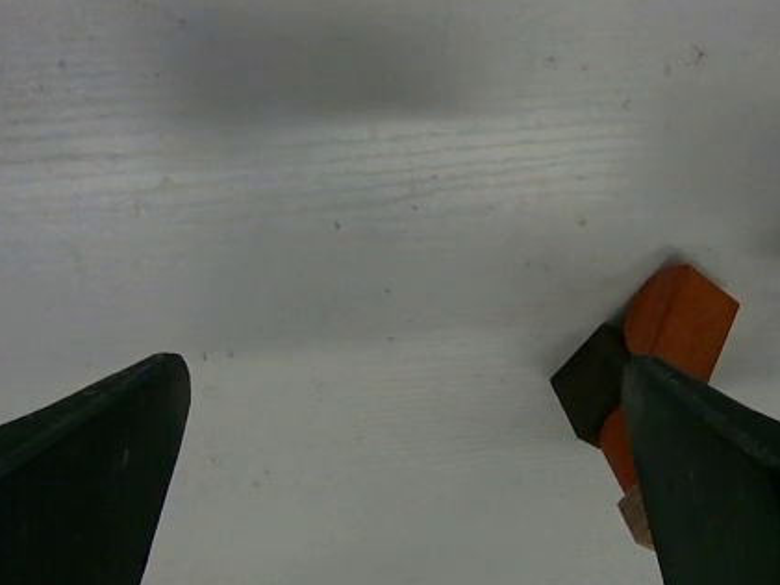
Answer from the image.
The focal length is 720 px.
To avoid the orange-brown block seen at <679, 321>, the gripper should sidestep left.
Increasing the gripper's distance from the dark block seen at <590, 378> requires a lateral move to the left.
